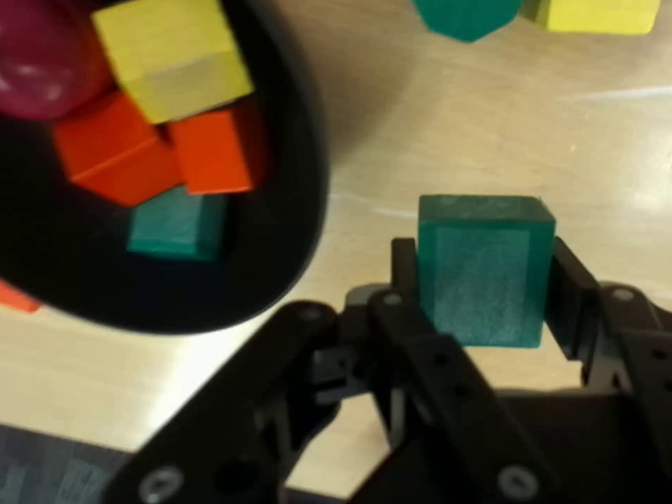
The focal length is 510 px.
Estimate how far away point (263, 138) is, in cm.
22.5
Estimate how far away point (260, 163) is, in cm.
22.0
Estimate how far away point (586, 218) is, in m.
0.24
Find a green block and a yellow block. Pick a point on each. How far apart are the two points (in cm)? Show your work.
Green block: pixel (482, 294), depth: about 14.7 cm
Yellow block: pixel (176, 59), depth: about 17.7 cm
Offset across the image: about 12.8 cm
Depth offset = 17.7 - 14.7 = 3.0 cm
Straight-line distance = sqrt(offset across the image^2 + depth offset^2) = sqrt(12.8^2 + 3.0^2) = 13.1 cm
